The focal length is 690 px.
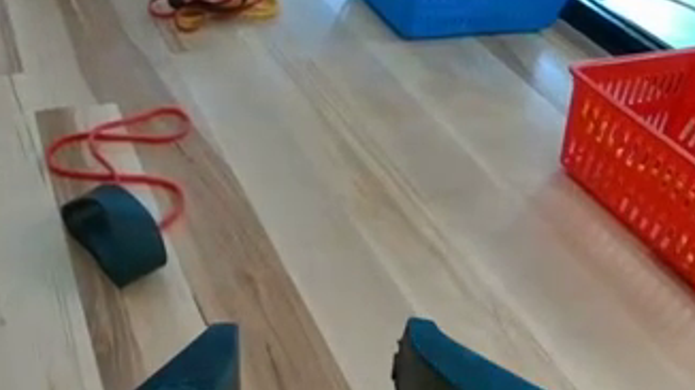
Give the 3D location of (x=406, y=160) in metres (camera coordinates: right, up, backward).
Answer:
(0.031, 0.018, -0.384)

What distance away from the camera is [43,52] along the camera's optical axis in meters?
0.402

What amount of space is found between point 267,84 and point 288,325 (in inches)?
7.38

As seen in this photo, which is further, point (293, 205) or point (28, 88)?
point (28, 88)

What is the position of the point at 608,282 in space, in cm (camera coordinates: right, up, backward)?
(12.0, -4.1, -33.7)

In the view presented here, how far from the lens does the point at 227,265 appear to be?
29.5 cm

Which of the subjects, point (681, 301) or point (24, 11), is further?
point (24, 11)

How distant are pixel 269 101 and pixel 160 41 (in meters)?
0.090

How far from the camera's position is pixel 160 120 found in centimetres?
36.9

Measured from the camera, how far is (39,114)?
1.161ft

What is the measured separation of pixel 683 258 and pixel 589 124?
0.081m

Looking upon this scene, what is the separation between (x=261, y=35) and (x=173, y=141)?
0.454 feet

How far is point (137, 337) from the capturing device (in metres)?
0.256

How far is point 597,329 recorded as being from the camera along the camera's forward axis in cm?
31.1

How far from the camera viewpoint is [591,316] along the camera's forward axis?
0.316 m

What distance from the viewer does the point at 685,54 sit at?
16.32 inches

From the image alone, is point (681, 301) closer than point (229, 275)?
No

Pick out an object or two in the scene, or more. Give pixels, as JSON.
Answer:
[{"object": "short thick dark band", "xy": [118, 233]}]
